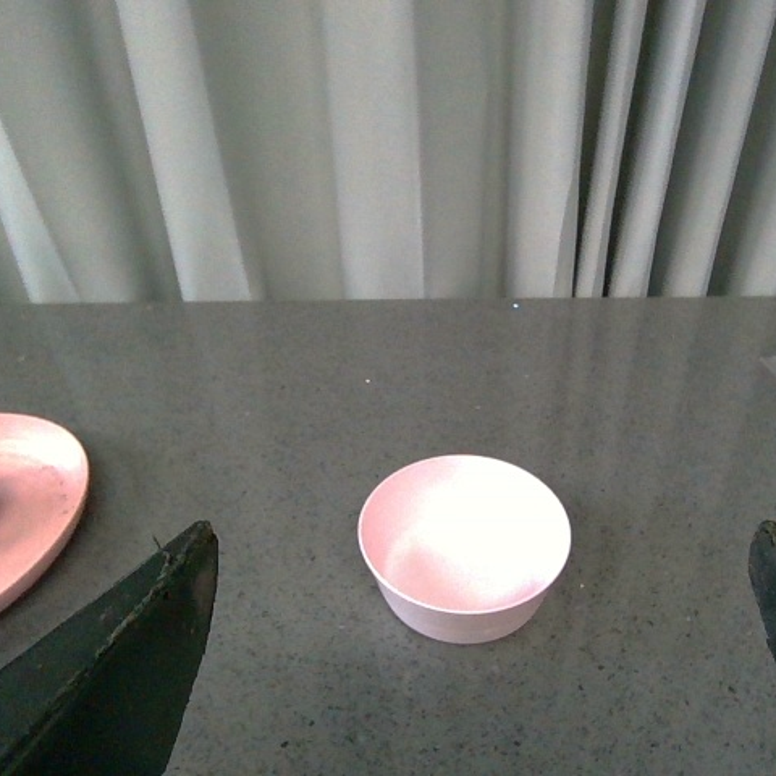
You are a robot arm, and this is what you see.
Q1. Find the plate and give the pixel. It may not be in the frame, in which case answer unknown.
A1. x=10, y=503

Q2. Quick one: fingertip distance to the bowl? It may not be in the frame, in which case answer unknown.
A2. Looks like 31.4 cm.

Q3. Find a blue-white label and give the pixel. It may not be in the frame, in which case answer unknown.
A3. unknown

